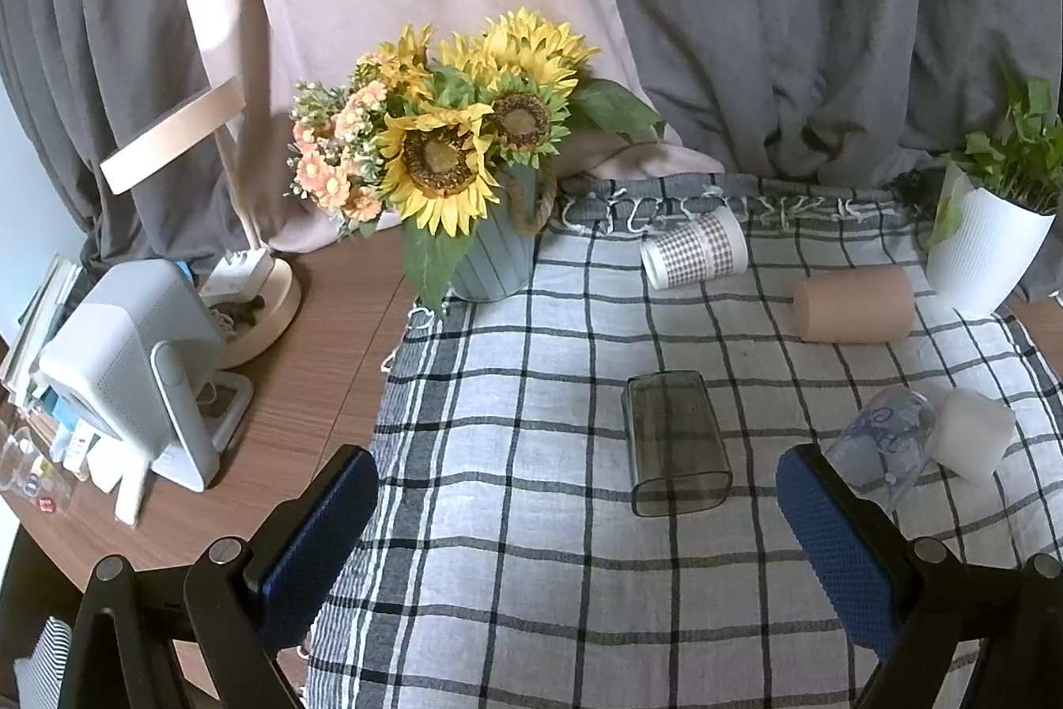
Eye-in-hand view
Between the checked cloth located at (513,635) and the gingham paper cup located at (707,248), the one closer to the camera is the checked cloth.
For the gingham paper cup located at (707,248), the width is 57mm.
